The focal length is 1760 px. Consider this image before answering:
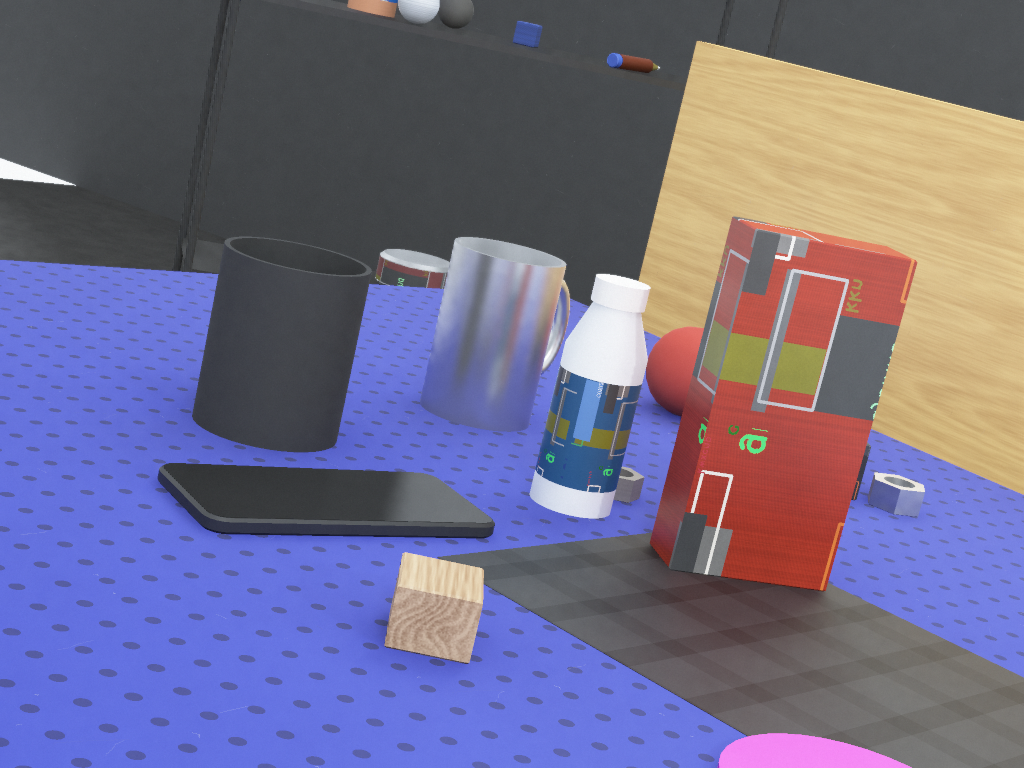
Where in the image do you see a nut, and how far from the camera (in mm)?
[896,494], 1111 mm

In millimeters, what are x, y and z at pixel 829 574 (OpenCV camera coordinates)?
(166, 100, 924)

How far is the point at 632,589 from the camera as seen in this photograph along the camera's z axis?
862 mm

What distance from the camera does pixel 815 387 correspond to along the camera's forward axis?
0.89m

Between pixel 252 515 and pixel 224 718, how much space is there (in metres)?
0.20

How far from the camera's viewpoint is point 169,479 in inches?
33.35

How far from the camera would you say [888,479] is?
1.14 metres

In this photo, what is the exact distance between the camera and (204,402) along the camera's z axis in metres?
0.96

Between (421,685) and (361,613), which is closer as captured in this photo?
(421,685)

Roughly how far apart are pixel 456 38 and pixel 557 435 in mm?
919

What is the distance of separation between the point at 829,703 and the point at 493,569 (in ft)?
0.57

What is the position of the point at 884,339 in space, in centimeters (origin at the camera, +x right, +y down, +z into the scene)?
(18.9, -2.3, 89.3)

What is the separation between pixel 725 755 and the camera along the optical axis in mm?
684

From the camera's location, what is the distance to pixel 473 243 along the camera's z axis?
112.4 cm

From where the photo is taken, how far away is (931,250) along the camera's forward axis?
1.43m

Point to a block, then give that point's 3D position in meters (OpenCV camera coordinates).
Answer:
(435,608), at (-0.031, 0.092, 0.719)

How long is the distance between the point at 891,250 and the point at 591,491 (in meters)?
0.20

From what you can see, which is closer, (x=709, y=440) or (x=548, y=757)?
(x=548, y=757)
